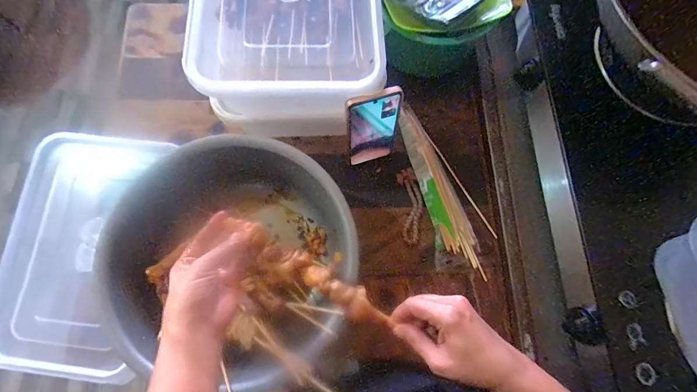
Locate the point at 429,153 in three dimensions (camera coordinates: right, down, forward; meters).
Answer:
(0.133, -0.070, 0.568)

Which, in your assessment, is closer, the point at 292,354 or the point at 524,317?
the point at 292,354

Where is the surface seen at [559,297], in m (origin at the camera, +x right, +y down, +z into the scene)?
(0.305, 0.146, 0.501)

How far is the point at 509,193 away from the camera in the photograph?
1.892ft

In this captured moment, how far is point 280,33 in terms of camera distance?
50.9 centimetres

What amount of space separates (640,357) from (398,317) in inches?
13.27

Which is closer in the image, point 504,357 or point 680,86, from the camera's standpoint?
point 504,357

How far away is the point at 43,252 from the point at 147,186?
0.835ft

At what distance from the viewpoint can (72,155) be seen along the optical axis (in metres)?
0.584

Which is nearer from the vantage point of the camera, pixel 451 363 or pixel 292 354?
pixel 451 363

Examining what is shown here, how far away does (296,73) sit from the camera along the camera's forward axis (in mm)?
525

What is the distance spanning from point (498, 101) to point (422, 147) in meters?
0.194

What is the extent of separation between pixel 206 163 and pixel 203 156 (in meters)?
0.012

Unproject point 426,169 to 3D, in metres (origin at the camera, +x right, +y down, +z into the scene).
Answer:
(0.123, -0.042, 0.549)

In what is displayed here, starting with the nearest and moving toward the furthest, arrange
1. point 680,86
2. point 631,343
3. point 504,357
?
1. point 504,357
2. point 680,86
3. point 631,343

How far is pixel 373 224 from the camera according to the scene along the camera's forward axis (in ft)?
1.921

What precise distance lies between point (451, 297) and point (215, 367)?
0.763 ft

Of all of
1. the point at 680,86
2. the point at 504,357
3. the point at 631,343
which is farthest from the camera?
the point at 631,343

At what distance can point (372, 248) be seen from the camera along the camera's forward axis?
1.886 feet

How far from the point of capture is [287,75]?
0.527 meters

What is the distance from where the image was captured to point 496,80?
2.074 feet

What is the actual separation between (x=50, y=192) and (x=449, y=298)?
0.640 meters

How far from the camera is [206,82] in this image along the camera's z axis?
433 mm
